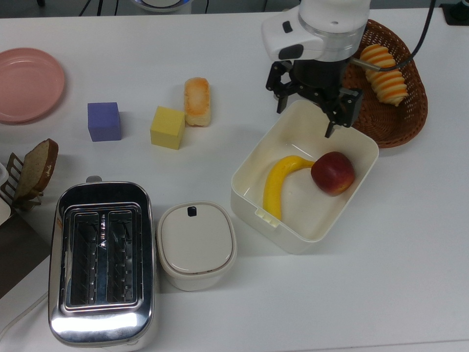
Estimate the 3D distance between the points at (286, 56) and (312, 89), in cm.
11.2
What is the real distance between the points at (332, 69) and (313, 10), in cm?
9.6
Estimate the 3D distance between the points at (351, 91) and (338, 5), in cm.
16.2
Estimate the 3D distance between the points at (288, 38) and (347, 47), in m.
0.077
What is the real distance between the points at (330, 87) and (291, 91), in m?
0.066
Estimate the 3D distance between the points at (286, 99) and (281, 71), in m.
0.069
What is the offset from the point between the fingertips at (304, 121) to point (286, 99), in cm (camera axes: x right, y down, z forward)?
-3.2, -3.6, -0.1
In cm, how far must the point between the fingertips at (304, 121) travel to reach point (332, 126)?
5.6
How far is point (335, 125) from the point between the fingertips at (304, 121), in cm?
6.2
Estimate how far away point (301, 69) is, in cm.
61.7
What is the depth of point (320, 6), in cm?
52.2
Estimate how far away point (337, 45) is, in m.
0.553
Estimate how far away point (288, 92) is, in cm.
69.3
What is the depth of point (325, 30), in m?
0.539
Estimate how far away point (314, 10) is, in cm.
53.3
